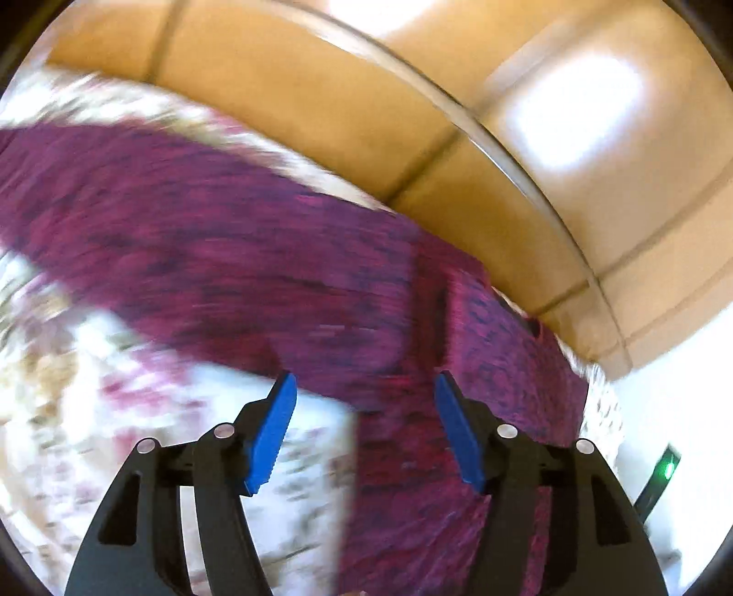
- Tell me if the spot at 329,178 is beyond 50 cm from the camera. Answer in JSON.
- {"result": false}
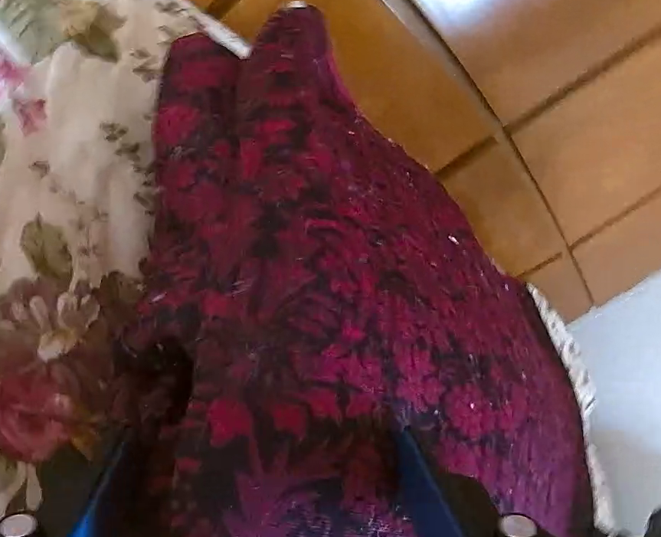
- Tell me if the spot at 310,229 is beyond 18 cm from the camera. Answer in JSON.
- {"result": false}
